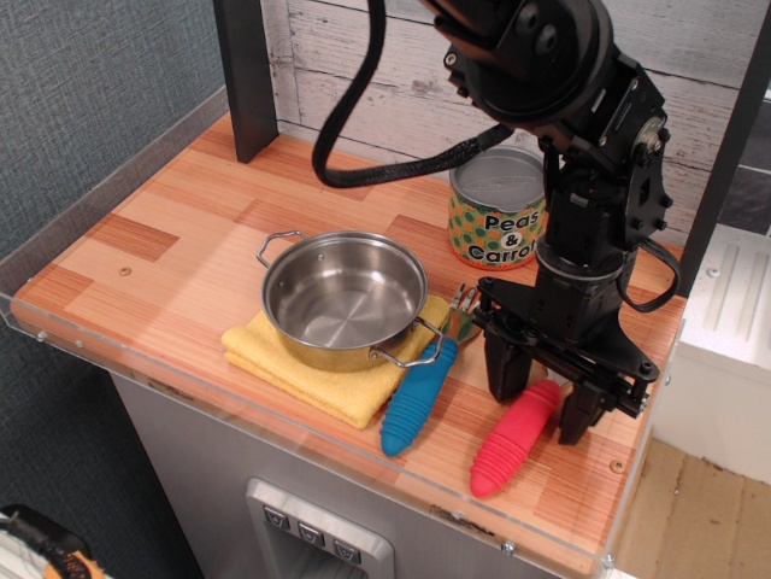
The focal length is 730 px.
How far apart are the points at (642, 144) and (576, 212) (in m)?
0.045
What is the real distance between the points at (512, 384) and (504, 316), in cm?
4.5
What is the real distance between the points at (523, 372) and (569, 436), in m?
0.047
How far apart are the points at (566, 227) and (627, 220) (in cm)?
2.8
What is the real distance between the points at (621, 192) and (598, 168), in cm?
3.9
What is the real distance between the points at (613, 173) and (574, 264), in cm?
5.9
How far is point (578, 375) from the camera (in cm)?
37.2
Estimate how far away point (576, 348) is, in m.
0.357
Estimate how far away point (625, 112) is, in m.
0.268
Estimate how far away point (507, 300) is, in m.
0.385
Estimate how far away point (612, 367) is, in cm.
35.0
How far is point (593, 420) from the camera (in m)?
0.368
